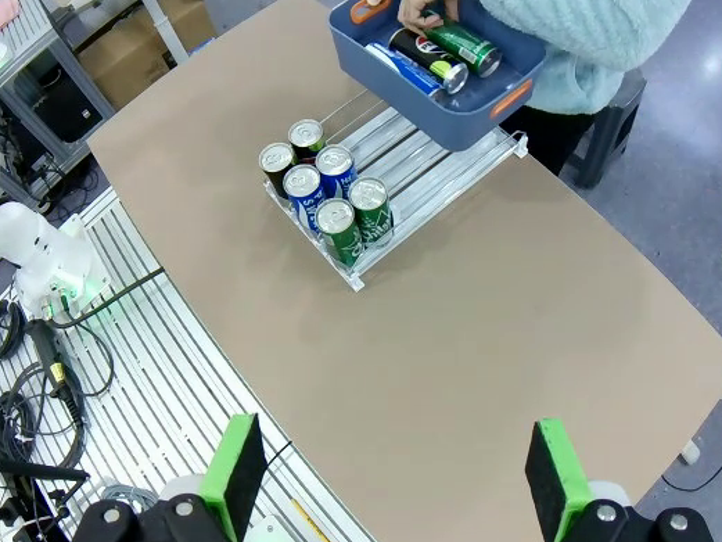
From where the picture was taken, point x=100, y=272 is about 98.5 centimeters away.
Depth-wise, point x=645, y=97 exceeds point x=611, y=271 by 115.7 centimeters.
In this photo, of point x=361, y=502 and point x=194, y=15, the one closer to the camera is point x=361, y=502.
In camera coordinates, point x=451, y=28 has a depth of 65.5 centimeters.
